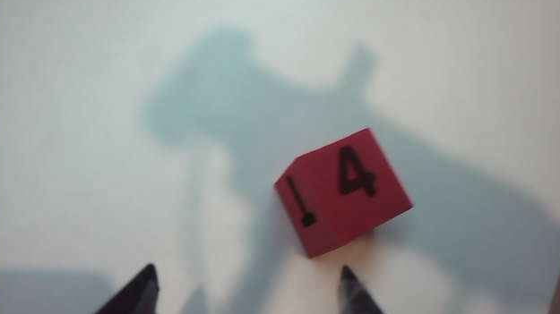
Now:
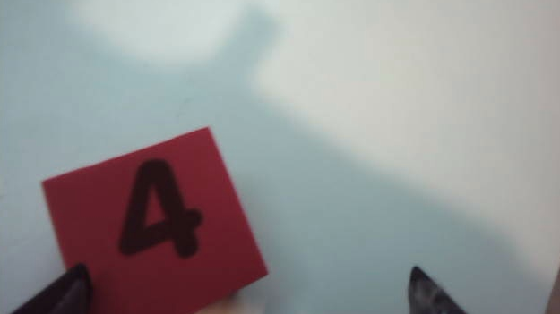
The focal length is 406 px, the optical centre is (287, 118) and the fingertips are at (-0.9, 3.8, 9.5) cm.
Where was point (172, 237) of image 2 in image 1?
[363, 186]
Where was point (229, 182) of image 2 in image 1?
[385, 158]
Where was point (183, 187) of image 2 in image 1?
[362, 160]
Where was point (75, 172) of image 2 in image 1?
[312, 152]
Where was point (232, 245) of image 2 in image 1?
[392, 191]
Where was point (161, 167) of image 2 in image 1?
[349, 150]
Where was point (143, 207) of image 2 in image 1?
[345, 171]
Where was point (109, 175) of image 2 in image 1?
[327, 154]
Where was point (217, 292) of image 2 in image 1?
[389, 215]
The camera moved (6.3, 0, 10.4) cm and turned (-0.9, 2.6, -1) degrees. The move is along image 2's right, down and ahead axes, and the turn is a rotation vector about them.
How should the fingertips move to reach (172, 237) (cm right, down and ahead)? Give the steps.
Same point in image 1: (363, 186)
Lens distortion: small
Corrected for the turn = (363, 186) rotated by (0.9, -2.6, 1) degrees = (343, 180)
Shift in x = 343 - 172 = 171 px
Pixels from centre = 343 - 287 = 56 px
Depth = (focal length · move right - pixels from centre · move ahead) / shift = (406 · 6.3 - 56 · 10.4) / 171 = (2557.8 - 582.4) / 171 = 1975.4 / 171 = 11.6 cm
Right of the camera = (x - centre x) · depth / focal length = (172 - 287) · 11.6 / 406 = -3.3 cm
Down from the camera = (y - centre y) · depth / focal length = (237 - 118) · 11.6 / 406 = 3.4 cm
Offset = (right, down, depth) - fingertips = (-3.3, 3.4, 11.6) - (-0.9, 3.8, 9.5) = (-2.4, -0.4, 2.1) cm
Between the fingers? no
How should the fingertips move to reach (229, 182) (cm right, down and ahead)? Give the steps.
Same point in image 1: (385, 158)
Lens distortion: small
Corrected for the turn = (385, 158) rotated by (0.9, -2.6, 1) degrees = (365, 153)
Shift in x = 365 - 229 = 136 px
Pixels from centre = 365 - 287 = 78 px
Depth = (focal length · move right - pixels from centre · move ahead) / shift = (406 · 6.3 - 78 · 10.4) / 136 = (2557.8 - 811.2) / 136 = 1746.6 / 136 = 12.8 cm
Right of the camera = (x - centre x) · depth / focal length = (229 - 287) · 12.8 / 406 = -1.8 cm
Down from the camera = (y - centre y) · depth / focal length = (182 - 118) · 12.8 / 406 = 2.0 cm
Offset = (right, down, depth) - fingertips = (-1.8, 2.0, 12.8) - (-0.9, 3.8, 9.5) = (-0.9, -1.8, 3.3) cm
Between the fingers? no
